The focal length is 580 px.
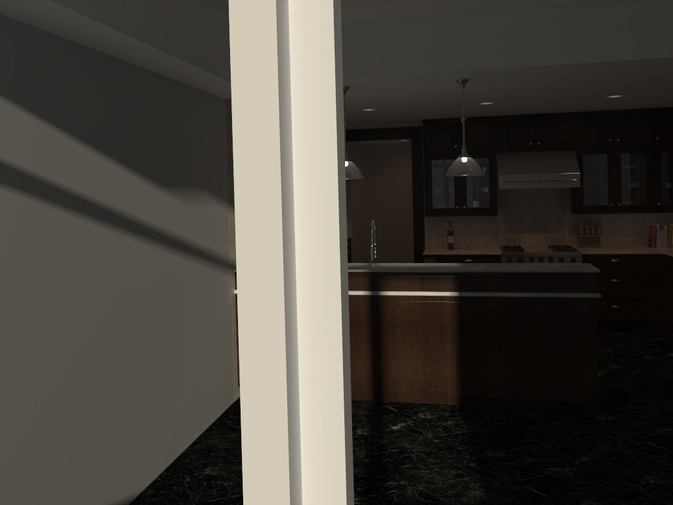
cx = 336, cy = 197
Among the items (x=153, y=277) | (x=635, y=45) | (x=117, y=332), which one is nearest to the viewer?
(x=117, y=332)

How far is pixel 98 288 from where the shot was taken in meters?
3.02

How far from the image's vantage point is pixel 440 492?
3.28m

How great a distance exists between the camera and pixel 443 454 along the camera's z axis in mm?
3749

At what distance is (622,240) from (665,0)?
3.97 m

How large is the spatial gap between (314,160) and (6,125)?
2120mm

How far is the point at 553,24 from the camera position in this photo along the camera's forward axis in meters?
4.23

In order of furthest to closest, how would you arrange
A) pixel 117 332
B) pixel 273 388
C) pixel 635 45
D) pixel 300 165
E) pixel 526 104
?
pixel 526 104 > pixel 635 45 > pixel 117 332 > pixel 300 165 > pixel 273 388

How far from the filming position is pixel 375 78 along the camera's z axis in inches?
180

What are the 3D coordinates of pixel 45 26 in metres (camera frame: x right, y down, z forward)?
(-1.30, -0.76, 2.59)

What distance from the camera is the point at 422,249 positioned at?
7.80 meters

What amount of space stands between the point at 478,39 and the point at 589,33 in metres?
0.78

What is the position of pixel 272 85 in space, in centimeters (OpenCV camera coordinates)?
(-8, -14, 74)

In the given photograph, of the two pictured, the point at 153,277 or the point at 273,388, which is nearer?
the point at 273,388

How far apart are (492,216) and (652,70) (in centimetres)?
333

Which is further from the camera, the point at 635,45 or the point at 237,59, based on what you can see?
the point at 635,45

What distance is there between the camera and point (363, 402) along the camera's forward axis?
15.4ft

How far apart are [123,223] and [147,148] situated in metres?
0.52

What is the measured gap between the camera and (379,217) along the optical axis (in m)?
11.5

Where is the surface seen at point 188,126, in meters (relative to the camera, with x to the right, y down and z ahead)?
(-1.04, -0.50, 4.07)

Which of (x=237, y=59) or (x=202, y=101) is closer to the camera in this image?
(x=237, y=59)

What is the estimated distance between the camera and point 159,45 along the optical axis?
3.08 metres

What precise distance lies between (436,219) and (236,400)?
393cm
